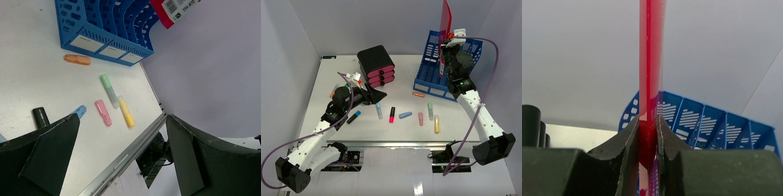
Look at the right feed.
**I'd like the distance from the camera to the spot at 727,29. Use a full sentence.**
From the lens, the spot at 727,29 is about 45.0 cm away.

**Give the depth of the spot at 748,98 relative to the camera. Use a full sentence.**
The z-distance from the camera to the spot at 748,98 is 58.4 cm.

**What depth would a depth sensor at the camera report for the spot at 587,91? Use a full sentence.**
The spot at 587,91 is at a depth of 59.1 cm.

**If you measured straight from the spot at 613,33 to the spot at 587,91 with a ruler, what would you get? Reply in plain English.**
Straight-line distance, the spot at 613,33 to the spot at 587,91: 22.4 cm.

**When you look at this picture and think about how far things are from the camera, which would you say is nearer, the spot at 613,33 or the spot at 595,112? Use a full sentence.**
Of the spot at 613,33 and the spot at 595,112, the camera is closer to the spot at 613,33.

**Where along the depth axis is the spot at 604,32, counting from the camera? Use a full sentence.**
The spot at 604,32 sits 46.8 cm from the camera.

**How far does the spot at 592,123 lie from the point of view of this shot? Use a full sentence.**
In camera coordinates, the spot at 592,123 has a depth of 68.4 cm.

